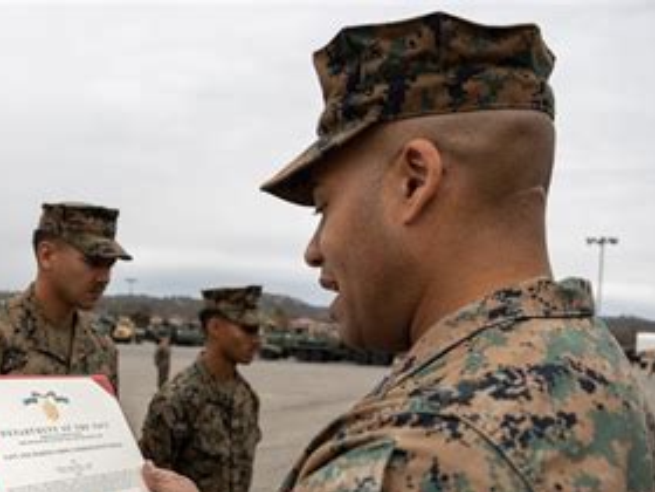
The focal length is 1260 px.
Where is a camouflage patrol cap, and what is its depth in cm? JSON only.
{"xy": [417, 80], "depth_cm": 102.8}
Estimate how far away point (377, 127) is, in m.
1.05
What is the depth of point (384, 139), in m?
1.04
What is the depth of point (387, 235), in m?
1.05
